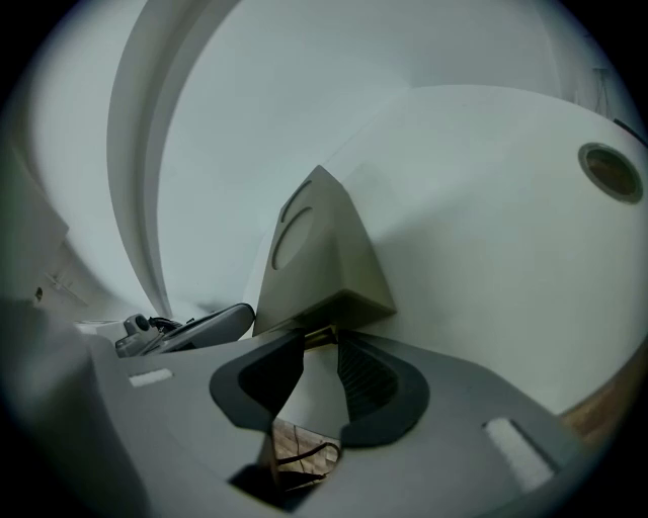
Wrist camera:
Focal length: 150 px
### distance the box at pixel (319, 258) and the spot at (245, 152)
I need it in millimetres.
541 millimetres

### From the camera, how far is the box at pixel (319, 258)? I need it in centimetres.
10.5 centimetres

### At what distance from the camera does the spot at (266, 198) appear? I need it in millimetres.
561 millimetres

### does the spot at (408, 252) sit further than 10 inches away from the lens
nope

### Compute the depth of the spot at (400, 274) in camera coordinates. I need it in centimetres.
11.7 centimetres

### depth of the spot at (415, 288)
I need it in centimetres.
10.2 centimetres

